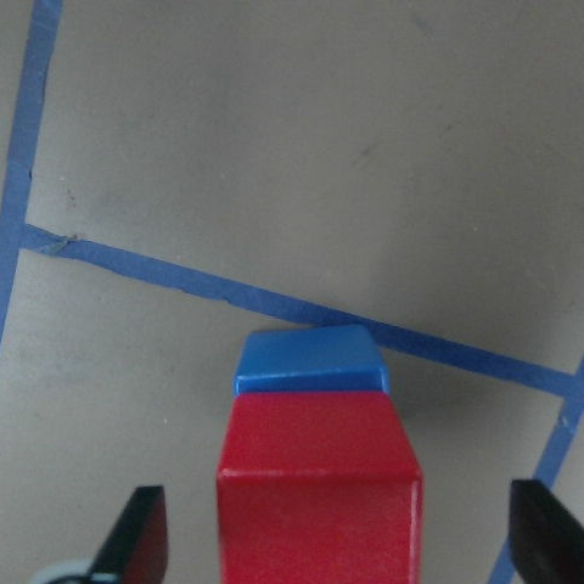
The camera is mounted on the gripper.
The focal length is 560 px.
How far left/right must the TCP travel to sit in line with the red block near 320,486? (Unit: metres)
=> Relative to the jaws, the side-to-side position of the red block near 320,486 is 0.005 m to the left.
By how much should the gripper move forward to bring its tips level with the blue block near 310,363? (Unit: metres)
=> The fingertips would draw level with the blue block near 310,363 after a forward move of 0.030 m.
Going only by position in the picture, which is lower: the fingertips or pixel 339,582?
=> In the picture, pixel 339,582 appears lower than the fingertips.
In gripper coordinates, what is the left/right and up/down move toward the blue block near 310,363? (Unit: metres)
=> Aligning the claw with the blue block near 310,363 in the gripper's own frame takes 0.006 m to the left and 0.033 m up.
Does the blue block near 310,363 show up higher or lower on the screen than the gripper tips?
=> The blue block near 310,363 is higher in the 2D image.
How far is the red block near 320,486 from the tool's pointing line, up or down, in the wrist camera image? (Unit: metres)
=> Seen from the wrist camera, the red block near 320,486 sits off the gripper axis vertically, at 0.015 m up.
